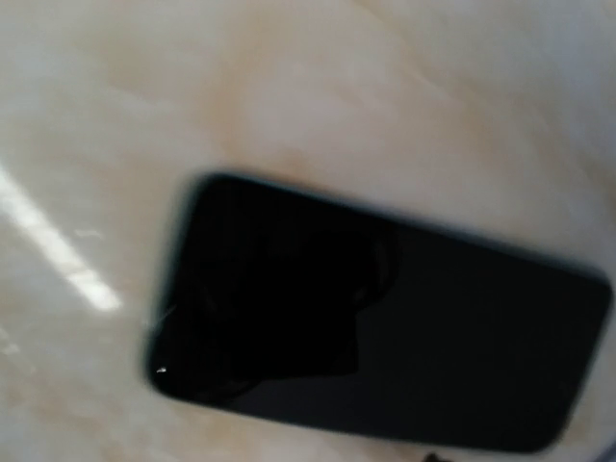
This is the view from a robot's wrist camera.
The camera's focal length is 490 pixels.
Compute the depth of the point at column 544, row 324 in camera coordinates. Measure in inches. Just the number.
6
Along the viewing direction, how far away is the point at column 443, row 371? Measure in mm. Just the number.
152
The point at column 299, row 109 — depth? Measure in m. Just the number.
0.14
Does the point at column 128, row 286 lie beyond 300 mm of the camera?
No.
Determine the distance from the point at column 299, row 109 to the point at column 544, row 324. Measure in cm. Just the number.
11
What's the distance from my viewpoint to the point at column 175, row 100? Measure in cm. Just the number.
13
